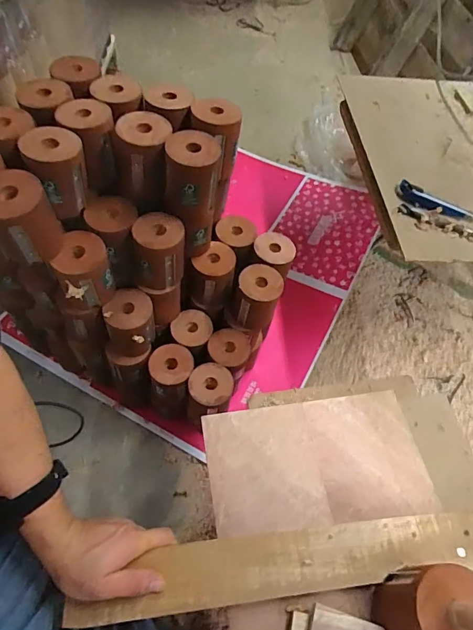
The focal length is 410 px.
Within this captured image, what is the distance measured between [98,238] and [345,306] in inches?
25.96

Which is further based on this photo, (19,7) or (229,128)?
(19,7)

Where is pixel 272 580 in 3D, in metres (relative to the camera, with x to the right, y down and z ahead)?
(0.038, 0.282, 0.433)

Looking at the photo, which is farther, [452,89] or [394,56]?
[394,56]

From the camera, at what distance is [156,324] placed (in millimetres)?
739

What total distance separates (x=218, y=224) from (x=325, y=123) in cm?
90.3

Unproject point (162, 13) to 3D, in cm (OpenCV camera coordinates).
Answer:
(-32.1, -130.6, 176.7)

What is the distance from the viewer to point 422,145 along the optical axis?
0.871 meters

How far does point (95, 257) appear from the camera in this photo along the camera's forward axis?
0.584 meters

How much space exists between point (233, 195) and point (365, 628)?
109.4 cm

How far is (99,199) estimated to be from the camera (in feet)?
2.087

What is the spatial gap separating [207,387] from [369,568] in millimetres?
362

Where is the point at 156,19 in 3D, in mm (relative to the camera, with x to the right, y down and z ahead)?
(-340, -1250, 1724)

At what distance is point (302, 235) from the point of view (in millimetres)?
1167

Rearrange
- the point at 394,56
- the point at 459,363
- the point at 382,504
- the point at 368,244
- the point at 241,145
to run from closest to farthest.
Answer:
1. the point at 382,504
2. the point at 459,363
3. the point at 368,244
4. the point at 241,145
5. the point at 394,56

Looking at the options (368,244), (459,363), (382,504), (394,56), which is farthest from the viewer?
(394,56)

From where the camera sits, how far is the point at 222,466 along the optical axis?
0.507m

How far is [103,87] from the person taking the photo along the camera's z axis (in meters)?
0.627

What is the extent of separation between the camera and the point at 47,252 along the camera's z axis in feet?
1.849

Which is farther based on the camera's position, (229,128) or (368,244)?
(368,244)

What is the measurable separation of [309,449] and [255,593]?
0.563 feet

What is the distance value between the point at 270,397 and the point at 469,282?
79.7cm

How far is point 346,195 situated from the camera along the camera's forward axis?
4.048ft
